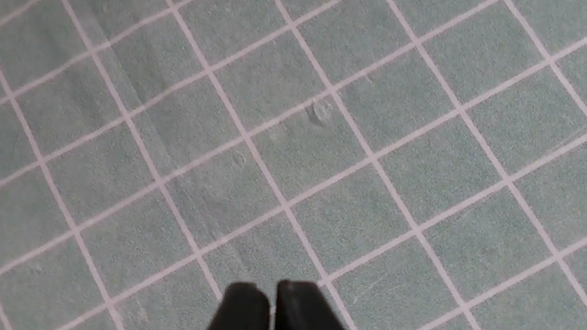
**Range to the surface at (64, 284), in cm? Use a full sentence.**
The range from the camera to the surface at (64, 284) is 36.0 centimetres.

**What is the distance between the camera and the surface at (148, 162), in cm? Use a full sentence.**
The surface at (148, 162) appears at a camera distance of 36.8 centimetres.

**What is the depth value of the surface at (492, 67), in cm? Use a full sentence.**
From the viewpoint of this photo, the surface at (492, 67) is 36.9 centimetres away.

**Does the surface at (329, 193) lie beyond 90 centimetres of the camera? (Y/N)**
N.

**Estimate how far from the lens the surface at (502, 276) is. (Unit: cm) Use a full sentence.**
The surface at (502, 276) is at a depth of 34.9 centimetres.

**Depth to the surface at (538, 159), please. (Unit: cm) Use a full sentence.**
The surface at (538, 159) appears at a camera distance of 35.9 centimetres.

**What's the 3D distance the surface at (538, 159) to the surface at (148, 162), in cm? Use a full sentence.**
In the real scene, the surface at (538, 159) and the surface at (148, 162) are separated by 18.5 centimetres, point to point.

**Let me know the depth of the surface at (297, 271). (Unit: cm) Use a full sentence.**
From the lens, the surface at (297, 271) is about 35.5 centimetres away.

